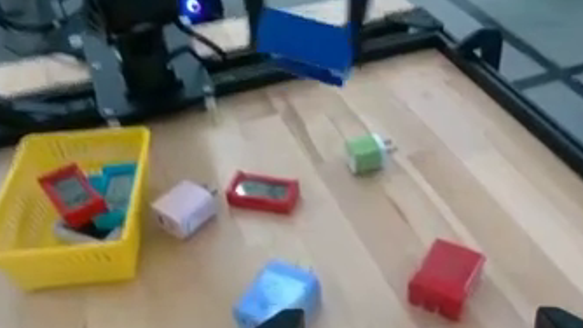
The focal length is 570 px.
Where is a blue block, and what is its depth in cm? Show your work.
Position in the image: (283, 287)
Endpoints: (242, 297), (318, 286)
Apparent size = √((318 - 242)² + (297 - 286)²) = 77 px
True size ≈ 5.9 cm
Depth = focal length × true size / apparent size = 570 × 5.9 / 77 = 43.7 cm
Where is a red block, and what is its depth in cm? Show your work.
Position in the image: (447, 276)
Endpoints: (429, 310), (459, 247)
Apparent size = √((459 - 429)² + (310 - 247)²) = 70 px
True size ≈ 5.8 cm
Depth = focal length × true size / apparent size = 570 × 5.8 / 70 = 47.2 cm
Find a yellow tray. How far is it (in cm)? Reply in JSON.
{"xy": [44, 264], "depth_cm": 43.4}
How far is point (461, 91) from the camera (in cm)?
68.7
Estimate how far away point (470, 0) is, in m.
2.827
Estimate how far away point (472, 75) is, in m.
0.705
